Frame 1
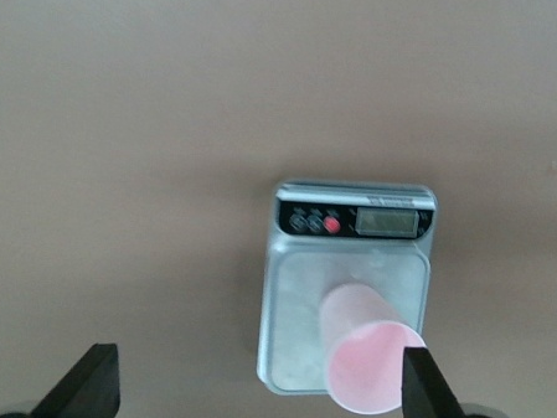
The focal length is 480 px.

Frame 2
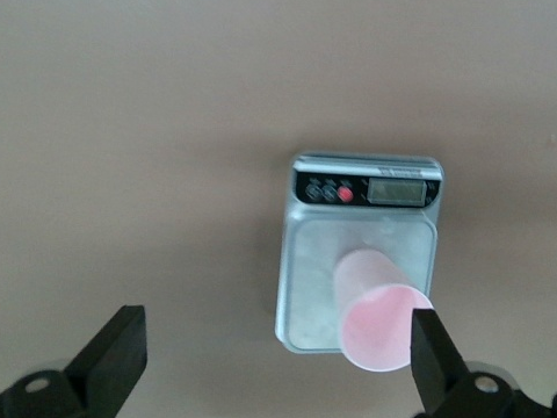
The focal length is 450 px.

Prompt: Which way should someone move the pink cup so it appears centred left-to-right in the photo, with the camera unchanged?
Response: left

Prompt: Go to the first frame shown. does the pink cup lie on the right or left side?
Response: right

